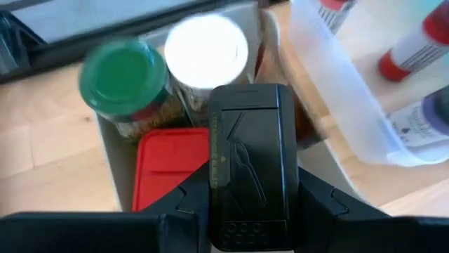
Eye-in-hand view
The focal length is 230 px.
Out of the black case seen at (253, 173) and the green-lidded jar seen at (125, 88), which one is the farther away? The more distant is the green-lidded jar.
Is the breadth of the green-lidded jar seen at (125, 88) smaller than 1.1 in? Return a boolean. False
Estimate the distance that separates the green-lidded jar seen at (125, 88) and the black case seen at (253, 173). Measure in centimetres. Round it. ~8 cm
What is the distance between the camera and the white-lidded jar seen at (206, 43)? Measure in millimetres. The depth is 120 mm.
